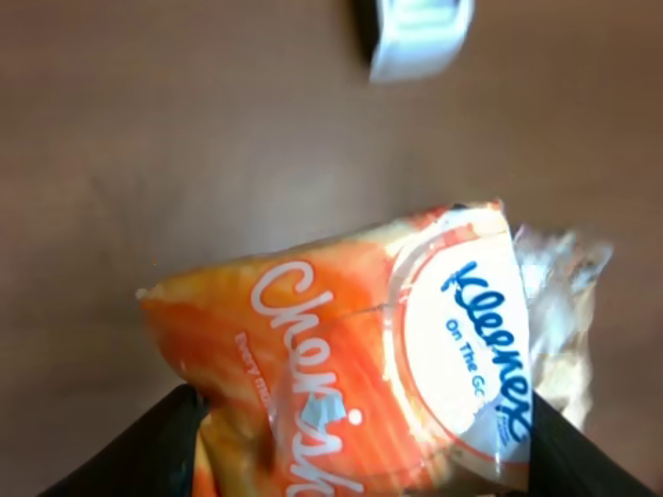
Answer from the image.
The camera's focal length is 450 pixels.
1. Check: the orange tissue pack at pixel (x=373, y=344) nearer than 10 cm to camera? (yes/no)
Yes.
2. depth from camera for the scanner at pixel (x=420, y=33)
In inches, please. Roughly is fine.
15
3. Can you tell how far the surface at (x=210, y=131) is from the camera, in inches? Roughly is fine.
15
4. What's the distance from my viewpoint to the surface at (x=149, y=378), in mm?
368
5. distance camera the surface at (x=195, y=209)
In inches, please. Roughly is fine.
15
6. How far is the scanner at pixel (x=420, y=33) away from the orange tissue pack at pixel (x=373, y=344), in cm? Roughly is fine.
38
